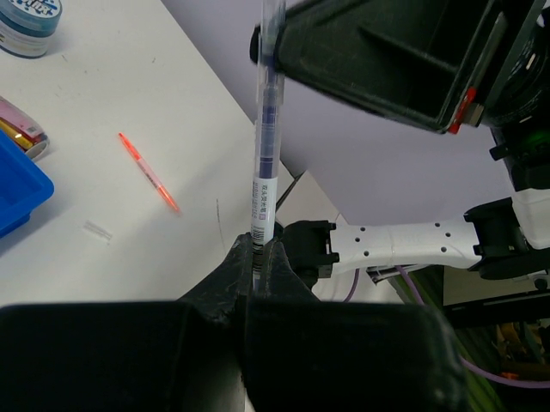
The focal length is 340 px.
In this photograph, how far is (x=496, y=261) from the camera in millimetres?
415

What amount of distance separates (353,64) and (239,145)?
1.770 feet

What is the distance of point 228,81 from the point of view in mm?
719

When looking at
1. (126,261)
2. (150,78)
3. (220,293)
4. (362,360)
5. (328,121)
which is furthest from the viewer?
(328,121)

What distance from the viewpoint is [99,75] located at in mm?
485

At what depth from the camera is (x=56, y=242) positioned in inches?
14.53

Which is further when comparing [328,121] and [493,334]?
[493,334]

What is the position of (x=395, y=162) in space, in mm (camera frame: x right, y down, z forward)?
(244, -94, 682)

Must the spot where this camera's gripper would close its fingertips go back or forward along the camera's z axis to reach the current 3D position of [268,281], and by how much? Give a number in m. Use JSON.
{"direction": "back", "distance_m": 0.056}

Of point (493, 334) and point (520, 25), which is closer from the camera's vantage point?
point (520, 25)

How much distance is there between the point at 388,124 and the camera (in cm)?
64.4

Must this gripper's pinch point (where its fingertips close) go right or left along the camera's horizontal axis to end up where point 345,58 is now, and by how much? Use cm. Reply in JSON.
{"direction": "right", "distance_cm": 3.1}

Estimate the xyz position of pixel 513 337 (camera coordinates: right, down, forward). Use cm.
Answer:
(269.1, 145.4, 376.7)

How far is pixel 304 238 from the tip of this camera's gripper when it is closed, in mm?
321

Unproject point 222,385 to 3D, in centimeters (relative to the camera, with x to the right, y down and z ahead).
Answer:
(-1.0, 3.3, 6.3)

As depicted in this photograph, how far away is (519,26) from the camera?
0.135m

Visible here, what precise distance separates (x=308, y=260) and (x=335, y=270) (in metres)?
0.043

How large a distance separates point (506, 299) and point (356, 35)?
11.051ft

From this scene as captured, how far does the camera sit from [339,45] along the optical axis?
0.389 feet

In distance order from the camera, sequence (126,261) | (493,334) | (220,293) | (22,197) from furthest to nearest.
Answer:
(493,334)
(126,261)
(22,197)
(220,293)

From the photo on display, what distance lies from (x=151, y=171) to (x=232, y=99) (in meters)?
0.278

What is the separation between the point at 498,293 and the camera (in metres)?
2.837

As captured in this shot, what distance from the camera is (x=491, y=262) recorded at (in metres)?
0.418

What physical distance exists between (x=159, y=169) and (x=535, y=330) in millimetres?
4793

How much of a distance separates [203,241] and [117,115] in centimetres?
22.0

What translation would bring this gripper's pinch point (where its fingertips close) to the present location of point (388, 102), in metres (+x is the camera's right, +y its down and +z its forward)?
(0.051, -0.059, -0.016)

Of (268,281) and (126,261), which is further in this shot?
(126,261)
